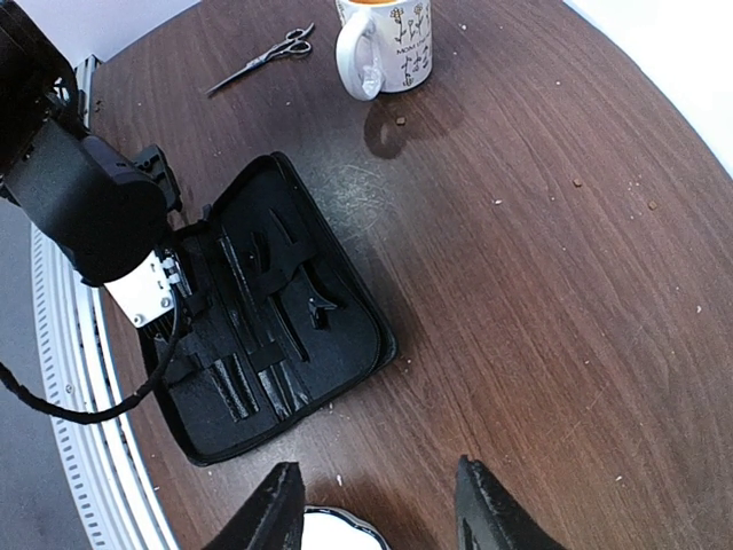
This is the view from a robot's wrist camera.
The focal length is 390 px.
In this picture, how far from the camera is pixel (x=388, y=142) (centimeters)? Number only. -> 36.6
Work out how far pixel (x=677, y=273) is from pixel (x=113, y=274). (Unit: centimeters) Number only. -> 43.3
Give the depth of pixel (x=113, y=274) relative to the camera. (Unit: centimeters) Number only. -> 16.0
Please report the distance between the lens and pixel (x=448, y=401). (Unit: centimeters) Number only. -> 29.0
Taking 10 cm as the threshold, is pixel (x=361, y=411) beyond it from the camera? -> Yes
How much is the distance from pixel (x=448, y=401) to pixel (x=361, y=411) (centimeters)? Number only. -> 6.9
